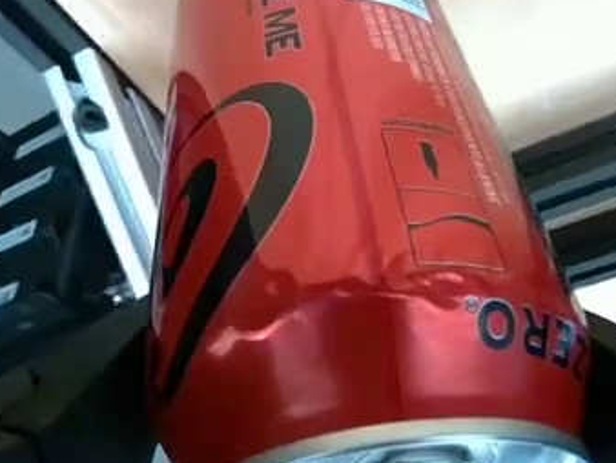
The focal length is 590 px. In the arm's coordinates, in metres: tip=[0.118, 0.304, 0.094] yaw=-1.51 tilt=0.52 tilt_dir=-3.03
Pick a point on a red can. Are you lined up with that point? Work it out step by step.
Red can: pixel (359, 236)
Going straight down, the gripper lands at: (356, 320)
Error right in the image ≈ -0.004 m
Error up in the image ≈ 0.039 m
Image right, in the arm's axes = (cos(yaw), sin(yaw)) = (cos(-1.51), sin(-1.51)) = (0.061, -0.998)
Image up, in the arm's axes = (-sin(yaw), cos(yaw)) = (0.998, 0.061)
Move = error right · image right + error up · image up = -0.004 · (0.061, -0.998) + 0.039 · (0.998, 0.061) = (0.039, 0.006) m
Target = tip + move = (0.118, 0.304) + (0.039, 0.006) = (0.157, 0.310) m
Distance to move = √(0.039² + 0.006²) = 0.039 m
Lined up (within 0.02 m)? 0.039 ≥ 0.02, so no
